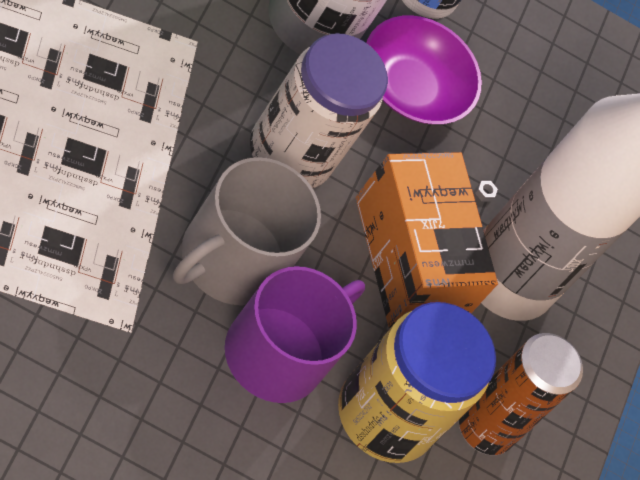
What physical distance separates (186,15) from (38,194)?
0.239 metres

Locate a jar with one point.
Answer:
(417, 382)

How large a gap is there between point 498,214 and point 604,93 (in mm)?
252

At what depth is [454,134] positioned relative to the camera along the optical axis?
205.7cm

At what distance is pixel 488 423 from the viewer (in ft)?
6.137

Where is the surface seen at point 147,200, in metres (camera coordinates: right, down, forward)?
(-0.143, -0.033, 1.910)

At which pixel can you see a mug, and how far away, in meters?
(257,218), 1.933 meters

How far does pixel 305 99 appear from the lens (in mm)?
1866

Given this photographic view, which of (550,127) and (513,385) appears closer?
(513,385)

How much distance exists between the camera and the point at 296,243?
1.895 m

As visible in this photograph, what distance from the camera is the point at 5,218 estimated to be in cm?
185.4

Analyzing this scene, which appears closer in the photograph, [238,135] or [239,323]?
[239,323]

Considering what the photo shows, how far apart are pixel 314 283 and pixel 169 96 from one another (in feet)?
0.752

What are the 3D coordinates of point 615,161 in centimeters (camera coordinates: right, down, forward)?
(22.9, -6.1, 178.5)

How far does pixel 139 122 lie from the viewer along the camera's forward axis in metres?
1.943

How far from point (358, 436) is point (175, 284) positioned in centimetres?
19.5

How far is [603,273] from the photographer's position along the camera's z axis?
204.3 centimetres

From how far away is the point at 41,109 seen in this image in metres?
1.915

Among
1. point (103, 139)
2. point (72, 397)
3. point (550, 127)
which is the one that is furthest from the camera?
point (550, 127)
